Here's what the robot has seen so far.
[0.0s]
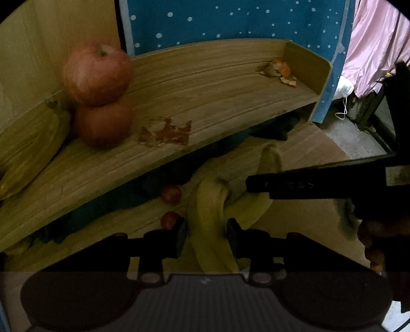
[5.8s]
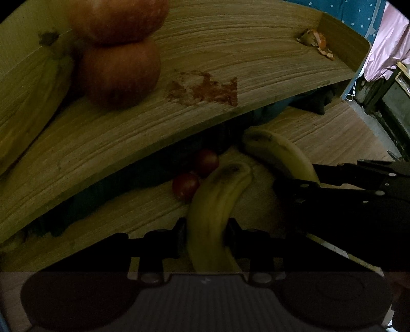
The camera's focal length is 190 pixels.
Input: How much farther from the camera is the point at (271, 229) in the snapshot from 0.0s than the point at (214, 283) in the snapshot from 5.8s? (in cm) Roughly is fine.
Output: 17 cm.
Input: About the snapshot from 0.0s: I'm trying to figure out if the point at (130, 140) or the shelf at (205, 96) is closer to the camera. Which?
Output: The point at (130, 140).
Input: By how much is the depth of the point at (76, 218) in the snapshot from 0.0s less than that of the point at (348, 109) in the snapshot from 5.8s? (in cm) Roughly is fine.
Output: 8 cm.
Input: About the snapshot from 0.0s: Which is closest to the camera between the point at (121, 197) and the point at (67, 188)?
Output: The point at (67, 188).
